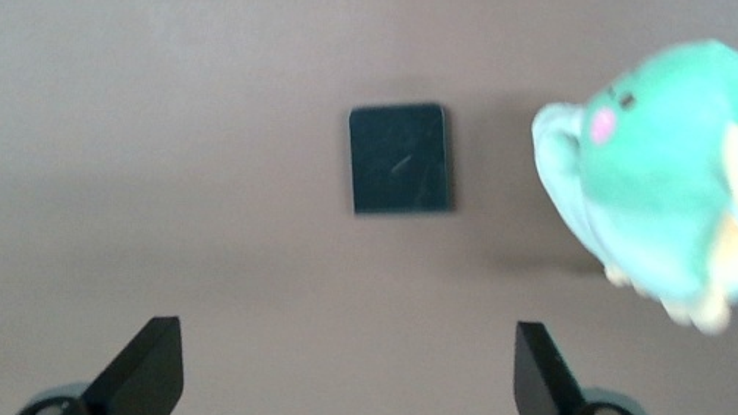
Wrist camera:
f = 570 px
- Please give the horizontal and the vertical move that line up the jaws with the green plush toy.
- Right: 14.0 centimeters, then up: 2.9 centimeters.
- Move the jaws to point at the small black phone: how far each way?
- Right: 2.0 centimeters, then up: 0.4 centimeters.
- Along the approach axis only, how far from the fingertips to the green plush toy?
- Approximately 8.3 centimeters.
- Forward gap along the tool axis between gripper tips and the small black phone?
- Approximately 27.2 centimeters.
